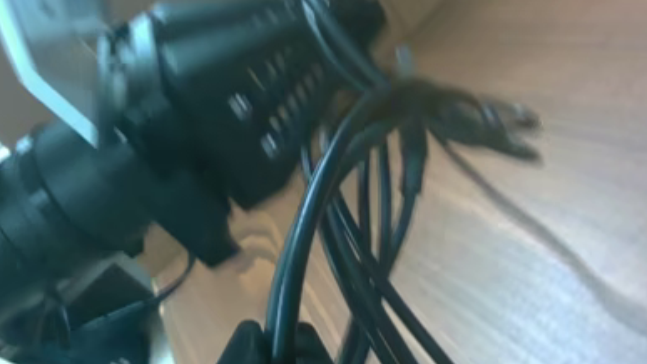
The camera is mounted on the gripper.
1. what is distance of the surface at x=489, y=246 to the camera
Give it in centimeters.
58.6 cm
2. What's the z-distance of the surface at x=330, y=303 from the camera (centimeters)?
66.0 cm
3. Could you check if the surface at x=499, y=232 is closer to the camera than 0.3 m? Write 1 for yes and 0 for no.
0
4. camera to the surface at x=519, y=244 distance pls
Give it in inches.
22.2 in
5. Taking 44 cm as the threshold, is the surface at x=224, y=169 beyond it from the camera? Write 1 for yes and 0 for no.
0
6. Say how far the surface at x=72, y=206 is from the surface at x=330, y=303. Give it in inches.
19.7 in
